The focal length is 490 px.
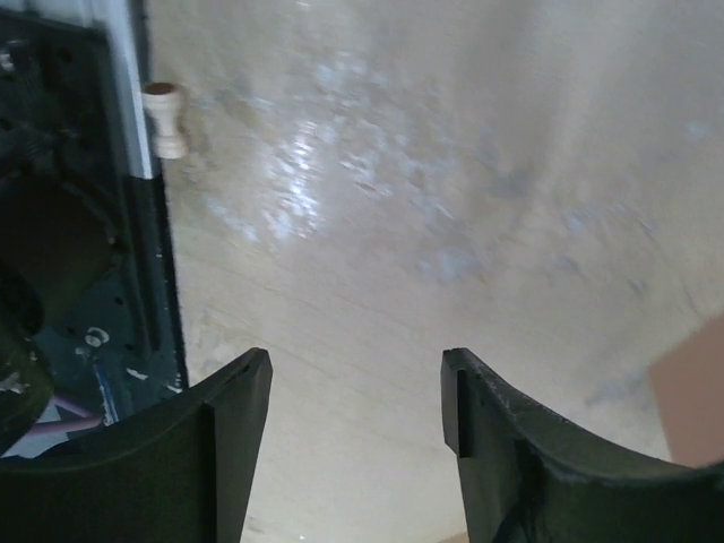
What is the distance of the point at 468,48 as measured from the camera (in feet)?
0.60

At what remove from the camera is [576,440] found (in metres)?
0.08

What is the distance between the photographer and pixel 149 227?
0.892 feet

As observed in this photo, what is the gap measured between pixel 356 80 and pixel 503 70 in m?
0.06

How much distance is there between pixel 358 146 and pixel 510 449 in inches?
6.55

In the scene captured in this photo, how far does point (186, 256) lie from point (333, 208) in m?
0.10

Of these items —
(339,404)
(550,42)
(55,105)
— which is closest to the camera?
(550,42)

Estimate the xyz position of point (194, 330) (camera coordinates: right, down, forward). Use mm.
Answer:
(-109, 39, 322)

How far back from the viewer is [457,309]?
10.17 inches

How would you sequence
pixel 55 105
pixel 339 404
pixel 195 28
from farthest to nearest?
1. pixel 339 404
2. pixel 55 105
3. pixel 195 28

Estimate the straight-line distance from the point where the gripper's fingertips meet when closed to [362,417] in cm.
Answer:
19.9

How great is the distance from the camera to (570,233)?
0.22 meters

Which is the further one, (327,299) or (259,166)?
(327,299)

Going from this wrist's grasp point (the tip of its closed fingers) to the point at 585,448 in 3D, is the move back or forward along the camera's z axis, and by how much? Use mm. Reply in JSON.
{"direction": "back", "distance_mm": 75}

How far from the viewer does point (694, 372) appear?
220 mm

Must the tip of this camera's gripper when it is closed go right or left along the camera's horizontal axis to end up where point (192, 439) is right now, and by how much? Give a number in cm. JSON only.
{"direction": "left", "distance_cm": 3.0}

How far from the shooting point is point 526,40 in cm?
17.8

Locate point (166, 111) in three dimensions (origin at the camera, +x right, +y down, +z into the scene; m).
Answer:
(-0.086, -0.071, 0.219)

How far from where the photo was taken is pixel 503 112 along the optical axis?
0.19 meters

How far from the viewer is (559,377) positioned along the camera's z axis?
268 mm

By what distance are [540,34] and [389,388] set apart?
214mm

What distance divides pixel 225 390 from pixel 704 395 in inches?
8.38

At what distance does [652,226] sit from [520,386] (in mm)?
119

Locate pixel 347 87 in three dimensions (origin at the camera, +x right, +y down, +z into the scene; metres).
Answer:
(-0.006, -0.077, 0.205)

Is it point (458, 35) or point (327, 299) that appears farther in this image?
point (327, 299)

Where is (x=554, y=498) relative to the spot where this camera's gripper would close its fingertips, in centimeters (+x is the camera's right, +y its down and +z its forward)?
(2.4, 0.2, -8.9)
